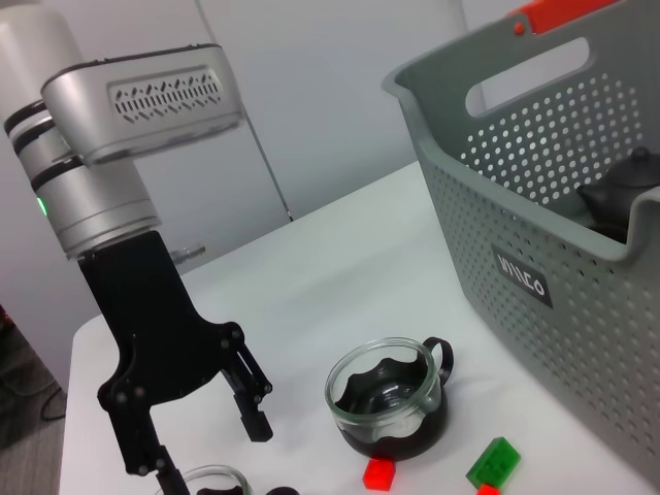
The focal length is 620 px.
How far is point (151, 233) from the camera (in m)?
0.34
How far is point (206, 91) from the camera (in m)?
0.32
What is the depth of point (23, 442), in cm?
192.7
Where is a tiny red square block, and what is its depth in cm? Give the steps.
Location: (378, 474)
Opposite edges: (364, 473), (393, 476)
Span in pixels = √((393 - 364)² + (476 - 473)²) = 29 px
Physical span ≈ 1.8 cm
Distance = focal length × physical span / span in pixels = 620 × 1.8 / 29 = 38.5 cm
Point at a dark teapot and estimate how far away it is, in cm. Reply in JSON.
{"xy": [633, 175], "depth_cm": 48.3}
